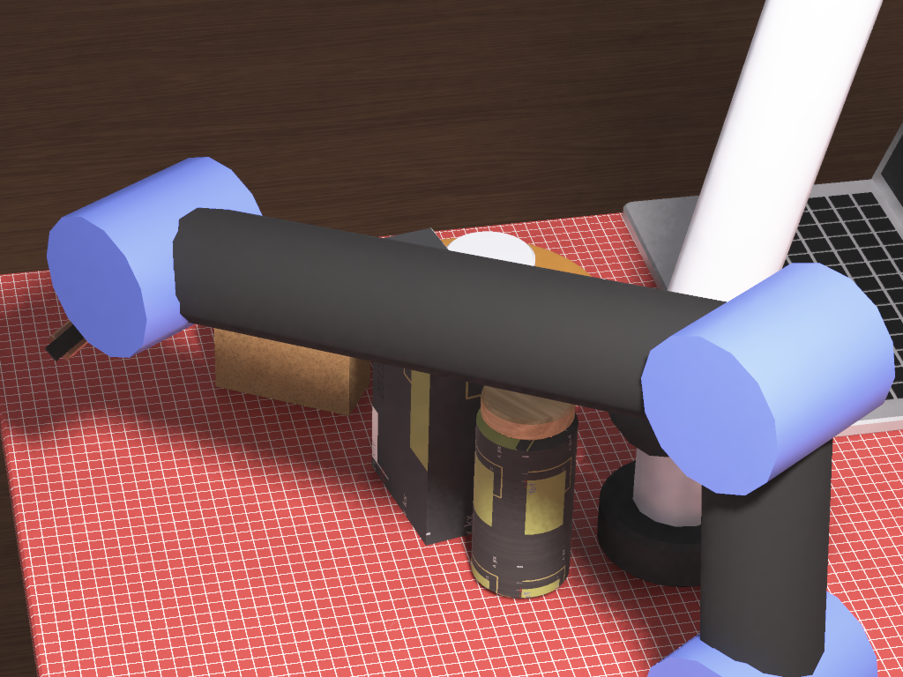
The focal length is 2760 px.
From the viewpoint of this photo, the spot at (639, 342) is 1.38m away.
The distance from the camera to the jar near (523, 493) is 1.69m.
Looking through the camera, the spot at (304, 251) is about 1.49m away.
